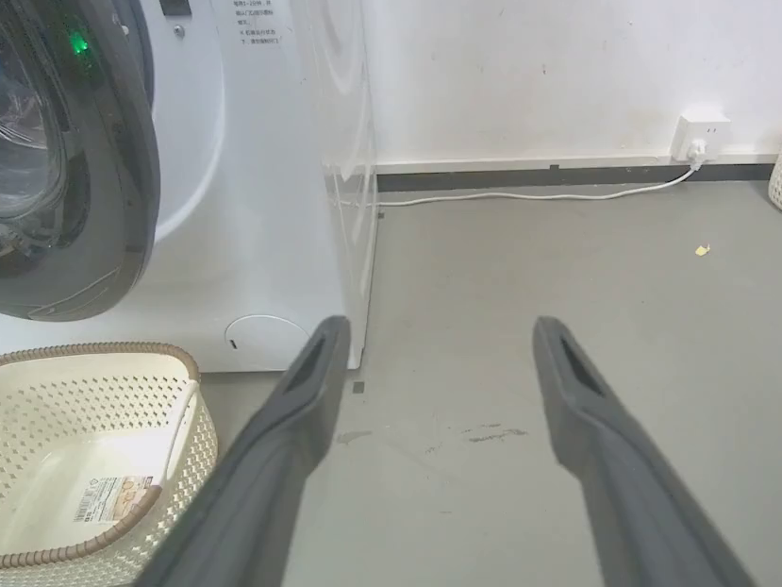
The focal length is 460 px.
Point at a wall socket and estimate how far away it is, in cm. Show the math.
Pixel: (706, 125)
Opposite edges: (675, 134), (728, 134)
Apparent size = 728 - 675 = 53 px
Physical size ≈ 11.1 cm
Depth = focal length · physical size / apparent size = 460 · 11.1 / 53 = 96.3 cm
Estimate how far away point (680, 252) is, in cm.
88.8
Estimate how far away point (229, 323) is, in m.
0.60
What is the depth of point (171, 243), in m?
0.51
